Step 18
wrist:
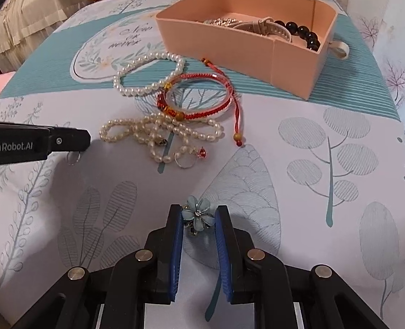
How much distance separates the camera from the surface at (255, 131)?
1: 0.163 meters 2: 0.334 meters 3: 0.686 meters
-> 1
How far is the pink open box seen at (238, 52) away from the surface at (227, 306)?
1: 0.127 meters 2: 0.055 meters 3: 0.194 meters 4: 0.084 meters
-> 3
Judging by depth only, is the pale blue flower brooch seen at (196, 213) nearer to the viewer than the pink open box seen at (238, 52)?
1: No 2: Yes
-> 2
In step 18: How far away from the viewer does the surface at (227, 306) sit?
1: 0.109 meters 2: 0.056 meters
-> 1
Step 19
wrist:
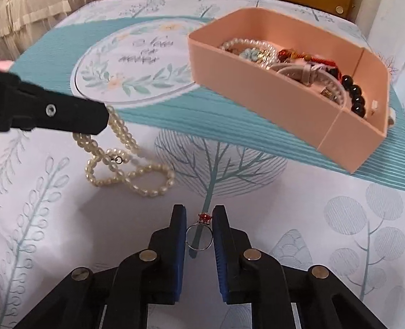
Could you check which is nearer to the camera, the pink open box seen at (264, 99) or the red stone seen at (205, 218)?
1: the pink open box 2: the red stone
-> 2
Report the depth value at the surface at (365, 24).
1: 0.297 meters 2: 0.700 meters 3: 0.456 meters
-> 3
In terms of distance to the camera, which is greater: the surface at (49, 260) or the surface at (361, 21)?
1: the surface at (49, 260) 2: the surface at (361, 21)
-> 2
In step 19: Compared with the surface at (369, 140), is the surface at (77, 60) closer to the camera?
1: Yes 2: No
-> 2
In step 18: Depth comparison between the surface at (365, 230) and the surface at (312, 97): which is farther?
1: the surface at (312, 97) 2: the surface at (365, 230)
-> 1
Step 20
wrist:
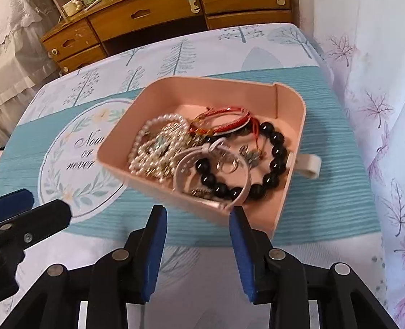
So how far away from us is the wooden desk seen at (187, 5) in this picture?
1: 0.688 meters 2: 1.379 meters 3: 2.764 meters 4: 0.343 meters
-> 1
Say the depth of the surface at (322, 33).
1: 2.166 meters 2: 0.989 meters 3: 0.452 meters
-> 3
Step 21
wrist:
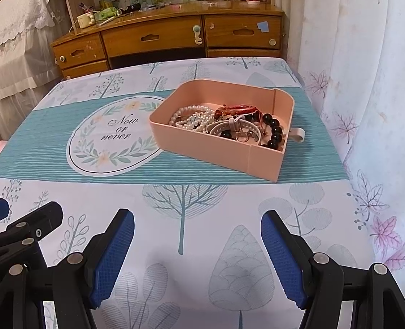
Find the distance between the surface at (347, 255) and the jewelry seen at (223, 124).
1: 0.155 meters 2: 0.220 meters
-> 2
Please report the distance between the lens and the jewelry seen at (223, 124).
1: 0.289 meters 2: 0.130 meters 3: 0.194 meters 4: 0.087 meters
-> 1
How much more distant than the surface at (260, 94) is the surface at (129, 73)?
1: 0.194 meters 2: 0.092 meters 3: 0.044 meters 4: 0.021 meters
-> 1
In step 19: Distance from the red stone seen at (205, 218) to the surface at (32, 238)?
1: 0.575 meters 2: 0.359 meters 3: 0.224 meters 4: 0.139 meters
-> 4
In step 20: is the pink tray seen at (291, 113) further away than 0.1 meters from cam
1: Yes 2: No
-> 1
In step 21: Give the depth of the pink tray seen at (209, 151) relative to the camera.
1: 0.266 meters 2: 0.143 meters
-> 1
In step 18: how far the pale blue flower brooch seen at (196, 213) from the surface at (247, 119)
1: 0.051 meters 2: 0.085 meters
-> 2
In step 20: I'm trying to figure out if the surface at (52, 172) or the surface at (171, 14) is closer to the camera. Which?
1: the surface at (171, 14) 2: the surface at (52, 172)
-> 2
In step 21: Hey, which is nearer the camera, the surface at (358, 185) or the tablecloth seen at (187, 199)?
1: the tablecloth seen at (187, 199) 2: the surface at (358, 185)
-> 1
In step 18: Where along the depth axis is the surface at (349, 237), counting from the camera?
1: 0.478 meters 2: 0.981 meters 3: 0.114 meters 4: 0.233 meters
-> 3
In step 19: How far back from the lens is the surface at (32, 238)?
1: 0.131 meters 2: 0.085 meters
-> 1
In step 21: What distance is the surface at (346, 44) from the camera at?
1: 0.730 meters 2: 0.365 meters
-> 2
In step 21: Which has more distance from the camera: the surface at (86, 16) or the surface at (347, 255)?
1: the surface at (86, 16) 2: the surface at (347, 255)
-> 1
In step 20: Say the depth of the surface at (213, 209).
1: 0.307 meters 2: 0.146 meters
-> 2
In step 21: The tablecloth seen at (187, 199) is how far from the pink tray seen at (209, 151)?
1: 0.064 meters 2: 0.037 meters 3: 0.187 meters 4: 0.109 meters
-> 1
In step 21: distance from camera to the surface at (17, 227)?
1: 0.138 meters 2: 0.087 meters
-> 2
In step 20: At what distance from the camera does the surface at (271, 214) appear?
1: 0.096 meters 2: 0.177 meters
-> 2
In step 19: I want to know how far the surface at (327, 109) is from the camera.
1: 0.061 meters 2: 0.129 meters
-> 2
